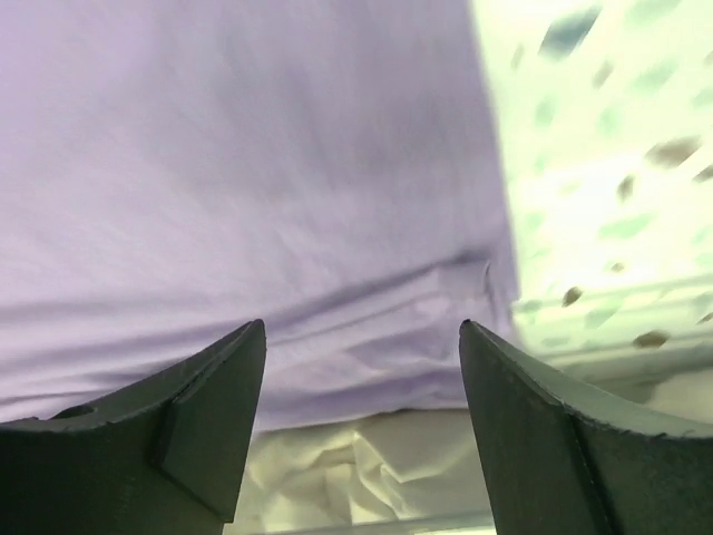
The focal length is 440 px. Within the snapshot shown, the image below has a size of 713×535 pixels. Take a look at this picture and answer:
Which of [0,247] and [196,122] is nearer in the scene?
[196,122]

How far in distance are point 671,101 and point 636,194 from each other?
4.0cm

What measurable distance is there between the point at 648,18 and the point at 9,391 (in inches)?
14.38

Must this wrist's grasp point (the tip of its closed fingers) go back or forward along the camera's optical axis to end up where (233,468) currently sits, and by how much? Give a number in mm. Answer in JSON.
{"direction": "back", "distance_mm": 38}

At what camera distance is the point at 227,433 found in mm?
107

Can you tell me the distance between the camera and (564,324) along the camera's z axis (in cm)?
24.1

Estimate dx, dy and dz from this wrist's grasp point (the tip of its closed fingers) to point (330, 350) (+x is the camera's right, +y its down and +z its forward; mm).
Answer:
(-18, 25, 97)

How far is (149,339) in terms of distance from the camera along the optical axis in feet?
0.769

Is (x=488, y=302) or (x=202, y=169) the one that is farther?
(x=488, y=302)

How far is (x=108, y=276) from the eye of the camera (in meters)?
0.210

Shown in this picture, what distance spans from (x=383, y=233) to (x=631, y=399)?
171 millimetres

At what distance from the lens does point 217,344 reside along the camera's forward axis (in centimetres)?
11.6

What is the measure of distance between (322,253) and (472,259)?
0.073 m

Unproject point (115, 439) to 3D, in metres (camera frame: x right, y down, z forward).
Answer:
(-0.034, 0.023, 0.060)

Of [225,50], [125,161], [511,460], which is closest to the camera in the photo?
[511,460]

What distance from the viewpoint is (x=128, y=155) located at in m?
0.176

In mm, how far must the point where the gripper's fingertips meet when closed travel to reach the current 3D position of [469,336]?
36

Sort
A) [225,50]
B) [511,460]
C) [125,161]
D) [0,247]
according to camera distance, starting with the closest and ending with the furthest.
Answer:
[511,460], [225,50], [125,161], [0,247]

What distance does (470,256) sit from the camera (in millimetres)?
213

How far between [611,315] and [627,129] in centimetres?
10.4

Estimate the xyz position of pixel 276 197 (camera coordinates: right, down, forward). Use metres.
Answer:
(-0.038, -0.033, 0.188)

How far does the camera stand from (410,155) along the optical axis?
0.599 ft

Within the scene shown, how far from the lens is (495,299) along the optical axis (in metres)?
0.229

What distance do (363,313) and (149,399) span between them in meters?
0.156

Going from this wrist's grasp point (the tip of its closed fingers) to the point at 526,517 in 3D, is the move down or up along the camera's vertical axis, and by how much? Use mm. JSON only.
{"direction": "down", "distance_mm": 31}

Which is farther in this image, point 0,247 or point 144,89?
point 0,247

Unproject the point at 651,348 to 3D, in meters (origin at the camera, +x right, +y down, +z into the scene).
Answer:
(0.167, 0.043, 0.254)
